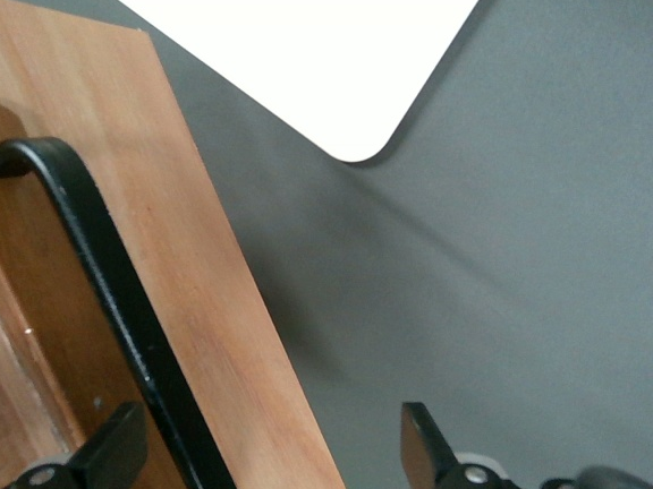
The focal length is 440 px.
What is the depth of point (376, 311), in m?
0.39
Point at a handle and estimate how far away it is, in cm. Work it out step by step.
Location: (98, 282)
Opposite edges: (13, 138), (233, 480)
Size in the image = √((233 − 13)² + (480 − 138)²) = 407 px
Physical size ≈ 12.7 cm
Depth = focal length × physical size ÷ size in the image = 440 × 12.7 ÷ 407 = 13.7 cm
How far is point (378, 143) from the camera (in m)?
0.34
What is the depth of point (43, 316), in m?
0.14
